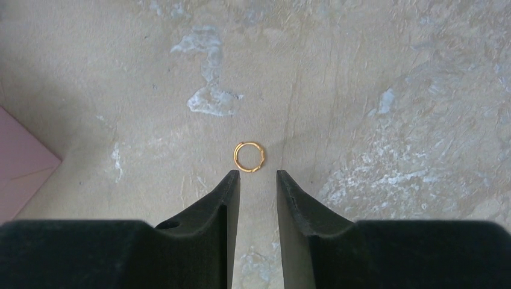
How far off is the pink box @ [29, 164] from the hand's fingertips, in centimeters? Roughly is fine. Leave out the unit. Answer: 15
